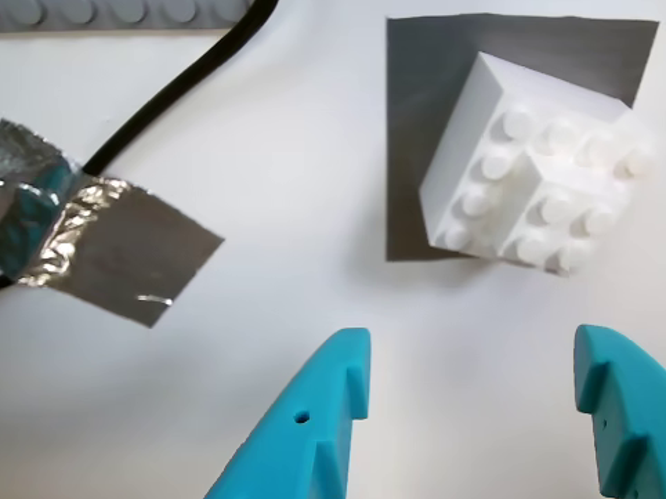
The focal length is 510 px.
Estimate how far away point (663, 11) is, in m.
0.088
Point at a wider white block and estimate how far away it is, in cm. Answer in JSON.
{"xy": [538, 166], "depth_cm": 7.6}
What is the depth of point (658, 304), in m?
0.129
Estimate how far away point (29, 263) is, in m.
0.109
